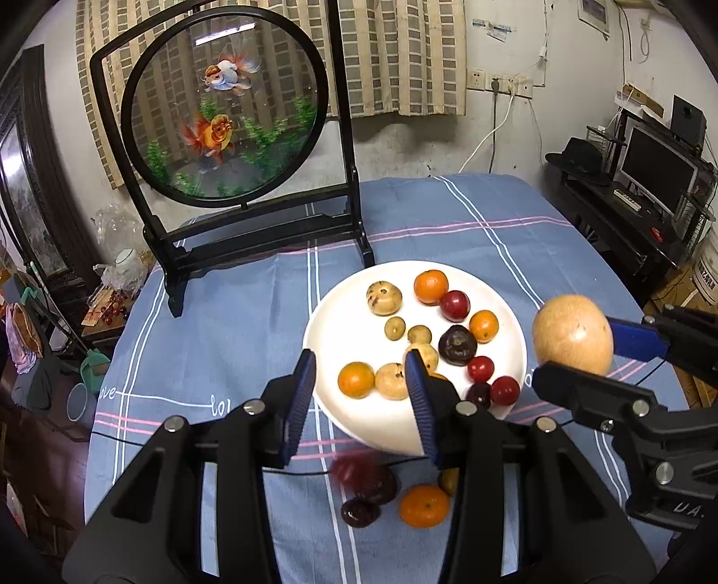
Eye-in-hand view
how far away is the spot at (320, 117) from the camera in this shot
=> roughly 0.320 m
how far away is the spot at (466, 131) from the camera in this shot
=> roughly 0.934 m
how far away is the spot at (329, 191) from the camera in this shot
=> roughly 0.402 m
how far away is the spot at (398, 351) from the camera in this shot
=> roughly 0.315 m
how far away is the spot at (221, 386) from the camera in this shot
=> roughly 0.296 m
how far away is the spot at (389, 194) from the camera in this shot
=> roughly 0.553 m
